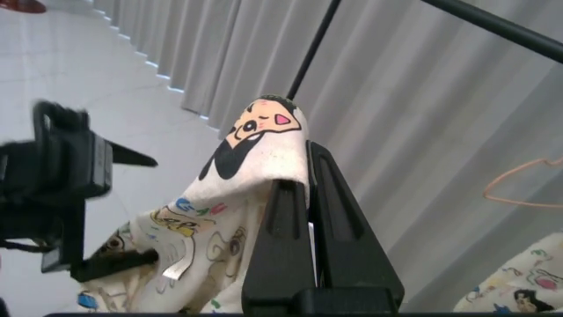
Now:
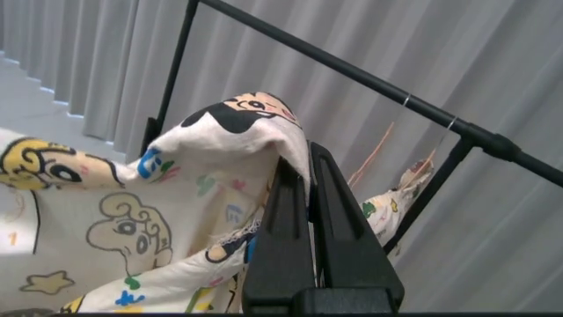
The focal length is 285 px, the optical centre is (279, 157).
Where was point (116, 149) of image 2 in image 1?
[210, 123]
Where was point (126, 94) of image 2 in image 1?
[225, 71]
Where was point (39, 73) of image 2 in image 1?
[146, 47]
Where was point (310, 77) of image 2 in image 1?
[438, 62]
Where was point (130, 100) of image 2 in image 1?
[229, 78]
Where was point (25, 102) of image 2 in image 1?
[136, 75]
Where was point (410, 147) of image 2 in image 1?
out of view
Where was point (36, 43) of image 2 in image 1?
[146, 20]
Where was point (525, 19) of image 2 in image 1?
out of view
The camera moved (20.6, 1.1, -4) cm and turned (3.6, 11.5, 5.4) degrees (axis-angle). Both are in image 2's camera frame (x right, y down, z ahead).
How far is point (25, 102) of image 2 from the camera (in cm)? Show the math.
Same point in image 1: (136, 75)
Lens distortion: small
Corrected for the turn = (136, 75) rotated by (-3.6, -11.5, -5.4) degrees = (51, 103)
Parallax in x = 51 - 25 = 26 px
Pixels from centre = 51 - 279 = -228 px
Depth = (focal length * move right - pixels from centre * move ahead) / parallax = (285 * 20.6 - (-228) * (-4)) / 26 = (5871 - 912) / 26 = 4959 / 26 = 190.7 cm
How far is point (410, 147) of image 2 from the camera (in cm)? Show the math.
Same point in image 1: out of view, so can't triangulate
Depth by eye ≈ 106.8 cm
